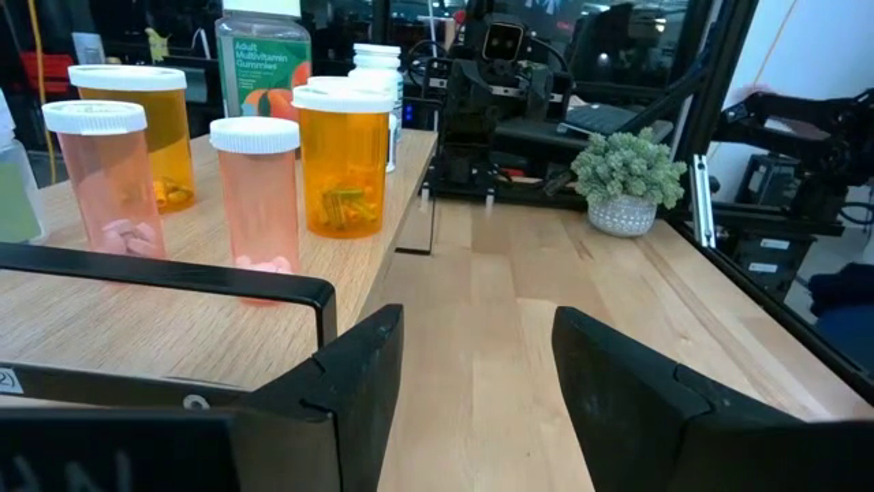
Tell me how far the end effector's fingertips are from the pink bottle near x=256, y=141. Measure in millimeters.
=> 90
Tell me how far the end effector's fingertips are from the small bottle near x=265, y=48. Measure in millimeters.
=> 279
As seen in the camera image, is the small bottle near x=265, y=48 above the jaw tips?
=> yes
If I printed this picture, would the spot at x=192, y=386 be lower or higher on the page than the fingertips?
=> lower
